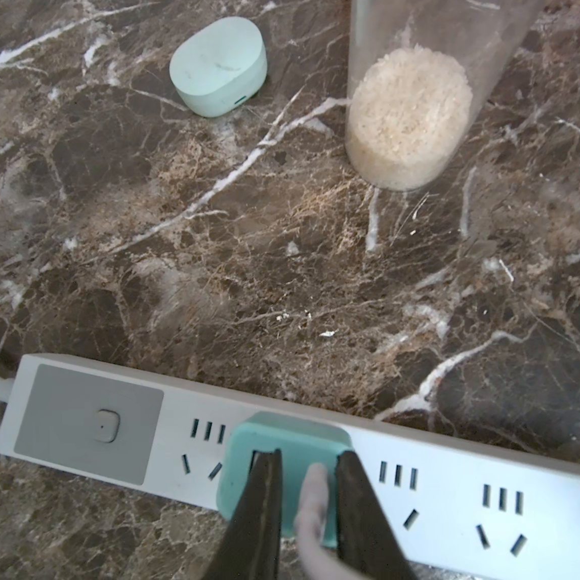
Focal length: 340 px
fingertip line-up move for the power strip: 7.7 cm to the right; 5.4 cm down
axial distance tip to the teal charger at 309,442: 0.8 cm
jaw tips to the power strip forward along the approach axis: 1.9 cm
